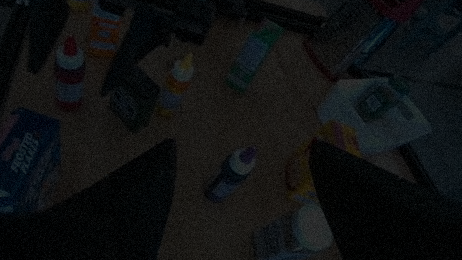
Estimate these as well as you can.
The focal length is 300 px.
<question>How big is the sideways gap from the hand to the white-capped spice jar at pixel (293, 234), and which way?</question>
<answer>Centering the tool tip on the white-capped spice jar at pixel (293, 234) calls for a sideways translation of 2.7 inches to the right.</answer>
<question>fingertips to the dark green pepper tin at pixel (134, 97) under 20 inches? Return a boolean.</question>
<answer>True</answer>
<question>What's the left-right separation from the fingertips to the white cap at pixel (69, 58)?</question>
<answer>For the fingers to line up with the white cap at pixel (69, 58), the hand should shift 7.1 inches to the left.</answer>
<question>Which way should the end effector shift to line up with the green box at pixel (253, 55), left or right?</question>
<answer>From the hand's current position, the green box at pixel (253, 55) is to the right.</answer>
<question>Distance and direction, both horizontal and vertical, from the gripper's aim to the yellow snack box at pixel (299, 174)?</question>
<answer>To face the yellow snack box at pixel (299, 174) head-on, the hand should translate 4.2 inches to the right and 7.5 inches down.</answer>
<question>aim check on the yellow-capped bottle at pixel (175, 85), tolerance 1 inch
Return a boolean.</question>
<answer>False</answer>
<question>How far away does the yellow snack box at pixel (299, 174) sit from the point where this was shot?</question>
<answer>Relative to the camera, the yellow snack box at pixel (299, 174) sits at a depth of 16.9 inches.</answer>
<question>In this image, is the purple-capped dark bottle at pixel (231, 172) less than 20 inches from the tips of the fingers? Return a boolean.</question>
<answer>True</answer>
